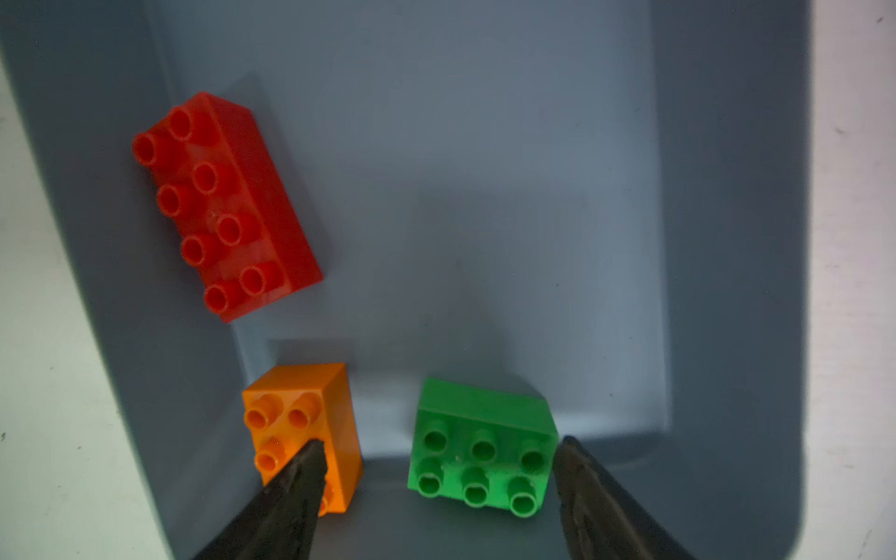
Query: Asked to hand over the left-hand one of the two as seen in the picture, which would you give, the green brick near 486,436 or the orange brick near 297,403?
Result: The orange brick.
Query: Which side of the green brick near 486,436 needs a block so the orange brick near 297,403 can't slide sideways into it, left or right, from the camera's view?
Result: Left.
